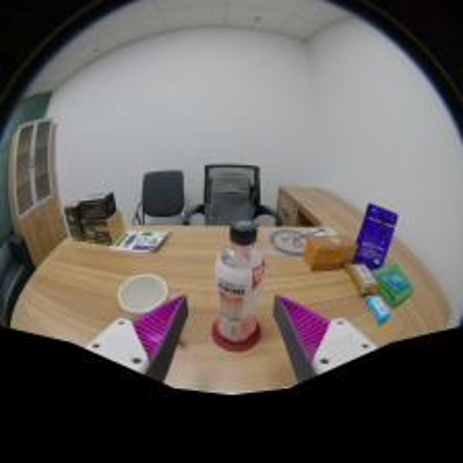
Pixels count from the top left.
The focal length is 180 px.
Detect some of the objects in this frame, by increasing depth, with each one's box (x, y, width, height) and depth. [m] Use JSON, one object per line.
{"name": "plastic bottle", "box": [215, 221, 52, 122], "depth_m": 0.196}
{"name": "red round coaster", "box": [211, 322, 49, 29], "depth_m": 0.265}
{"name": "white bowl", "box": [118, 275, 49, 45], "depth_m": 0.287}
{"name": "brown cardboard box", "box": [345, 263, 35, 33], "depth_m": 0.371}
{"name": "brown cardboard box", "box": [302, 236, 56, 35], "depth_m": 0.425}
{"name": "purple pouch", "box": [353, 203, 46, 68], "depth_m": 0.425}
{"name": "black box", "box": [79, 192, 37, 27], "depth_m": 0.468}
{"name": "brown cardboard box", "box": [81, 211, 45, 35], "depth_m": 0.503}
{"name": "black office chair", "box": [184, 163, 99, 62], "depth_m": 1.239}
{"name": "black office chair", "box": [132, 169, 54, 56], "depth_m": 1.414}

